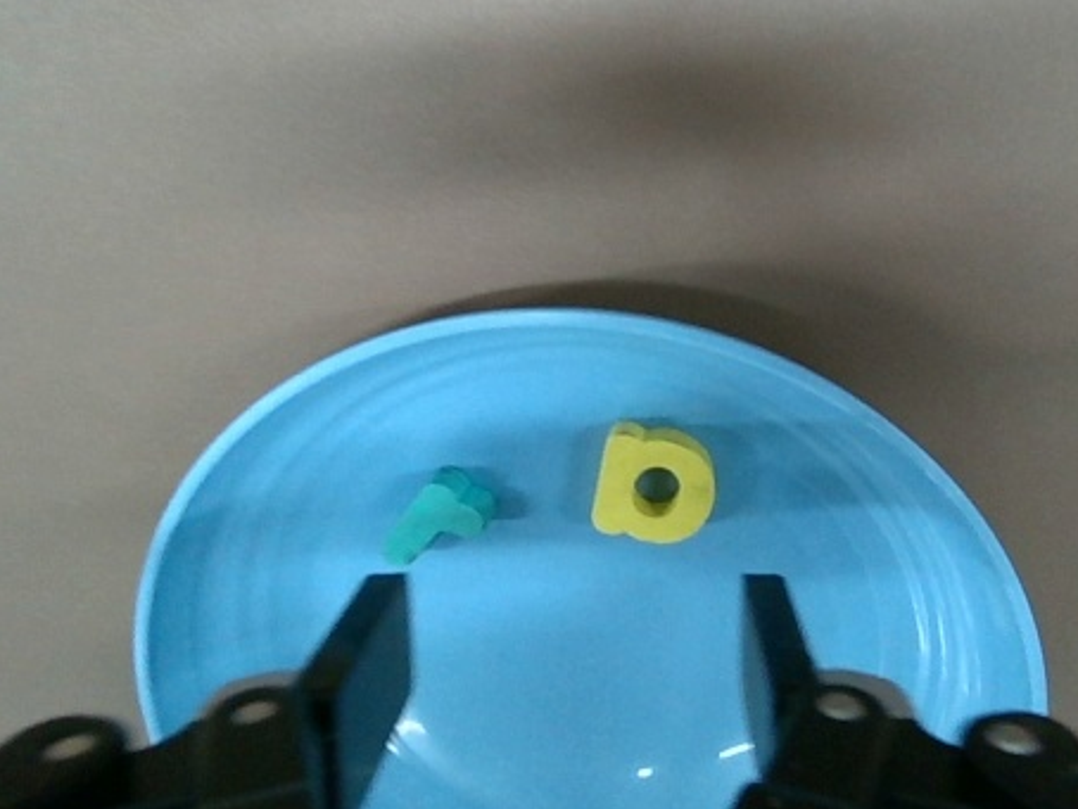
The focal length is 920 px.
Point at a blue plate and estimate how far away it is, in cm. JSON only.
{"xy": [573, 701], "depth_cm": 21.9}
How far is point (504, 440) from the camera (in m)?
0.200
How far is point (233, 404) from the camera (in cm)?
20.7
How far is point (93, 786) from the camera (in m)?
0.100
